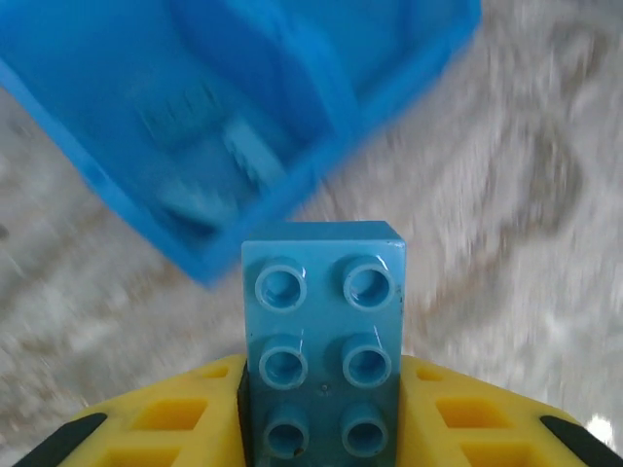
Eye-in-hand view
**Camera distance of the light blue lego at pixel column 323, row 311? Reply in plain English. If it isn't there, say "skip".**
Along the camera's viewing axis, the light blue lego at pixel column 323, row 311 is 0.075 m out.

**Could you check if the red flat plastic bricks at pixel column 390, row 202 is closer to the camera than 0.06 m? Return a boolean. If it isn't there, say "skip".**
skip

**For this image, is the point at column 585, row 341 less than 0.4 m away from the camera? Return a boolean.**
True

